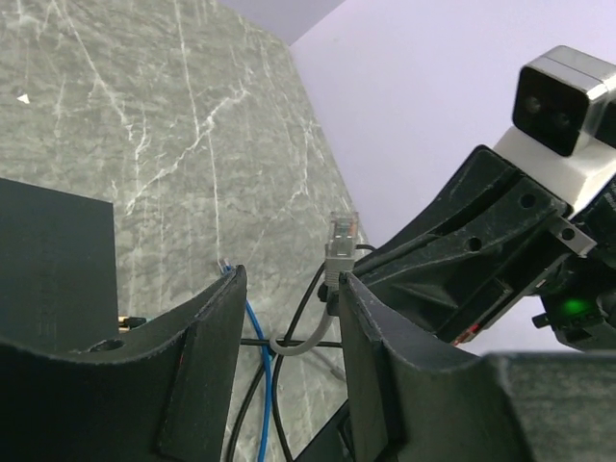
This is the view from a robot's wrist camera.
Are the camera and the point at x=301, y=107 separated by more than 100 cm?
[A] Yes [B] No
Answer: [B] No
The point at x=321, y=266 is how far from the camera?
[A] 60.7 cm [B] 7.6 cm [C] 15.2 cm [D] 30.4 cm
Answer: [A] 60.7 cm
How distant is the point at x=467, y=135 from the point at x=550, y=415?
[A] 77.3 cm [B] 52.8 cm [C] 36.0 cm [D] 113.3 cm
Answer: [A] 77.3 cm
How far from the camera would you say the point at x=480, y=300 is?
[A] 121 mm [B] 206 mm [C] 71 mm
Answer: [B] 206 mm
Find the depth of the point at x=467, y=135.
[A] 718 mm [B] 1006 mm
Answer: [A] 718 mm
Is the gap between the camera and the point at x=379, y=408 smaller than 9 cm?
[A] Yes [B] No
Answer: [A] Yes
